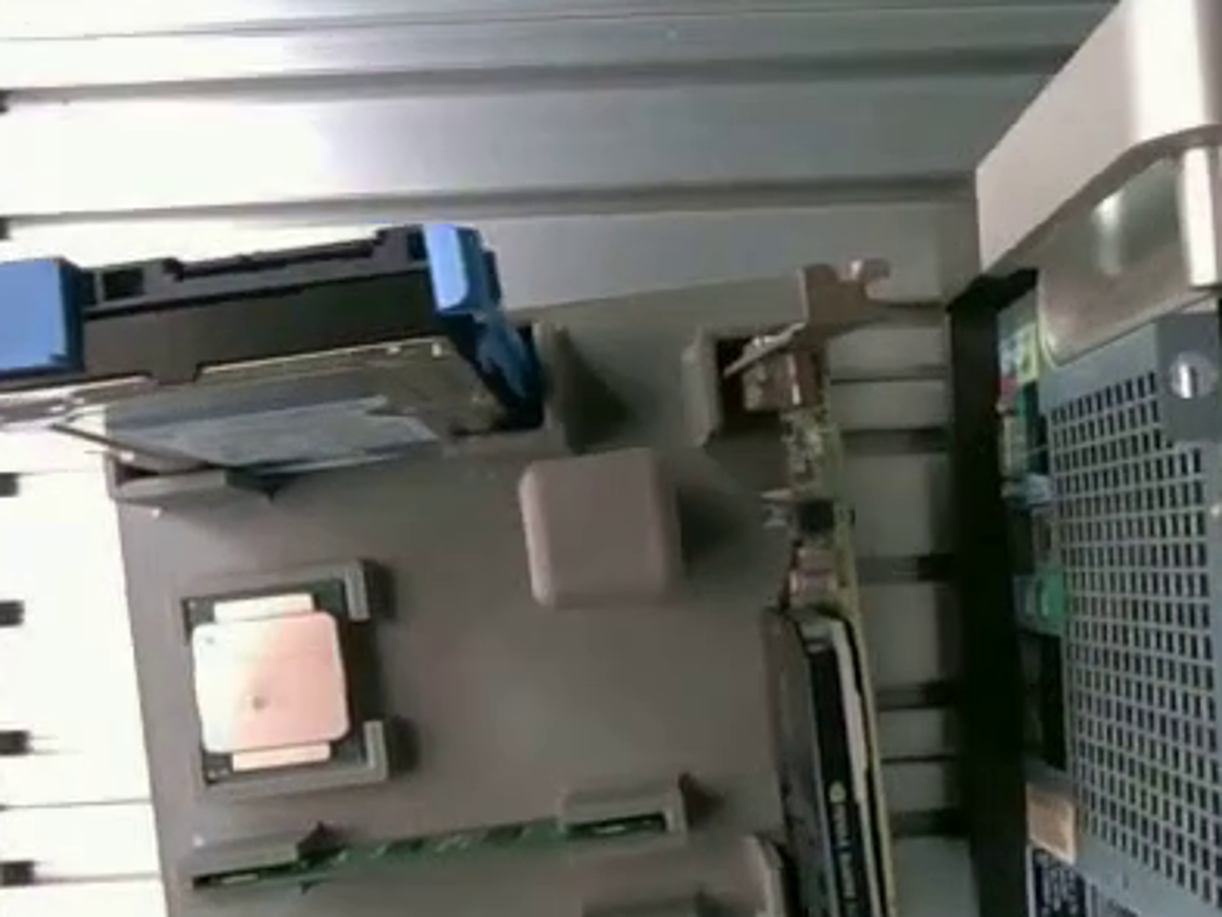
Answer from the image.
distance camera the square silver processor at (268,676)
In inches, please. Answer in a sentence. Measured from the camera, the square silver processor at (268,676) is 14.0in away.
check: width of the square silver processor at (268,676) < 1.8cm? No.
